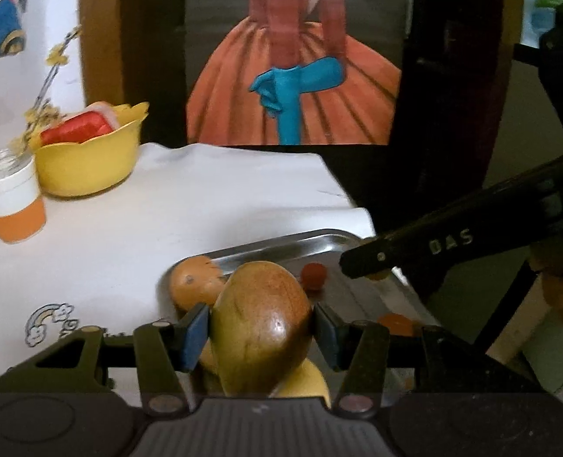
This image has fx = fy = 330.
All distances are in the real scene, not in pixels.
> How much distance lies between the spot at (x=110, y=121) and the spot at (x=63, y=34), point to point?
~26.4 centimeters
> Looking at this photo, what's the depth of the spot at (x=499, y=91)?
I'd estimate 61.4 centimeters.
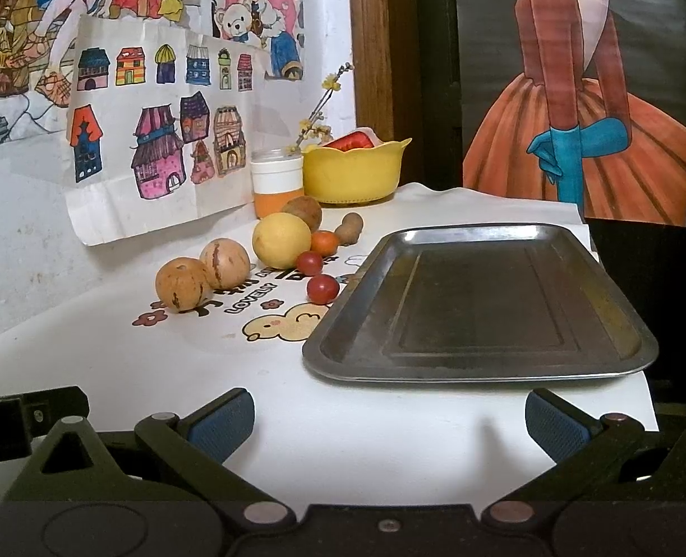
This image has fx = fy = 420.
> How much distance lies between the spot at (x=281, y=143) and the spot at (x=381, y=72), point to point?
~25.5 centimeters
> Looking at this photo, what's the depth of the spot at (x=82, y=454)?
I'd estimate 7.2 centimeters.
